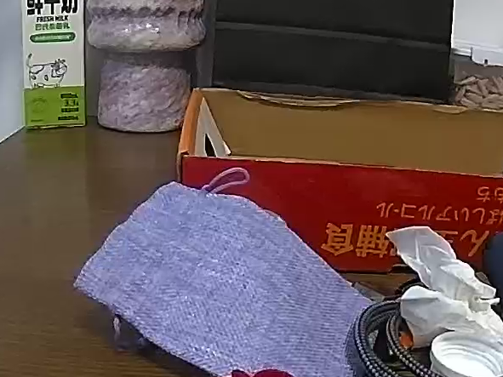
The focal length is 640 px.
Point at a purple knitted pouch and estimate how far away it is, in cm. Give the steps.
Pixel: (224, 285)
Endpoints: (125, 221), (357, 372)
Size in pixels = √((357 - 125)² + (372 - 221)²) = 277 px
Real size ≈ 13.7 cm
Depth = focal length × real size / size in pixels = 640 × 13.7 / 277 = 31.7 cm
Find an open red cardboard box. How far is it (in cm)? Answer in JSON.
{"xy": [393, 200], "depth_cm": 37.2}
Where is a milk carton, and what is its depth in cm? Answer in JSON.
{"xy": [54, 34], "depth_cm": 67.7}
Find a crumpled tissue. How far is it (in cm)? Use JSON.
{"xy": [444, 285], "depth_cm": 30.0}
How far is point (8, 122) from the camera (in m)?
0.829
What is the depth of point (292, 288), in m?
0.309
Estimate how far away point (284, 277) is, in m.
0.311
